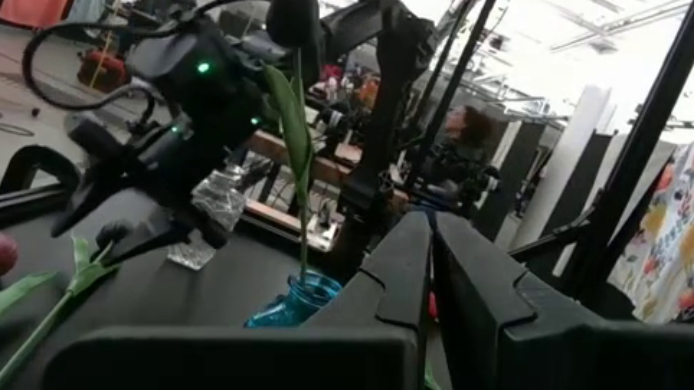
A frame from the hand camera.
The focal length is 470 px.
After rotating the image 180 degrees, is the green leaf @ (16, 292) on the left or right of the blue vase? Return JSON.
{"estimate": "right"}

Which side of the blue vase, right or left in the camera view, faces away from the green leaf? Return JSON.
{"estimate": "right"}

